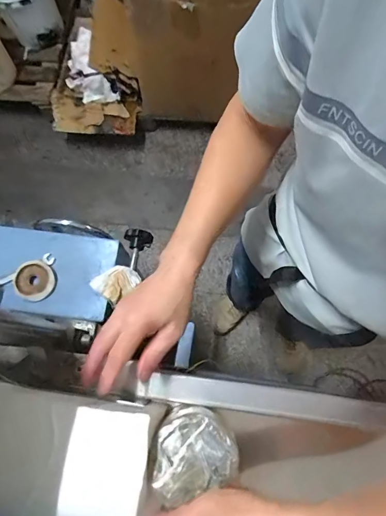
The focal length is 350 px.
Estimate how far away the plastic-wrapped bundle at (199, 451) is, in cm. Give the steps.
Edge pixels: (179, 405), (179, 506)
Physical size: about 11.2 cm
Size in pixels = 506 - 405 = 101 px
Distance = focal length * physical size / size in pixels = 350 * 11.2 / 101 = 38.8 cm
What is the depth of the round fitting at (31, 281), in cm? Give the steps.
Edge pixels: (12, 281), (57, 281)
Physical size: about 8.4 cm
Size in pixels = 57 - 12 = 45 px
Distance = focal length * physical size / size in pixels = 350 * 8.4 / 45 = 65.3 cm
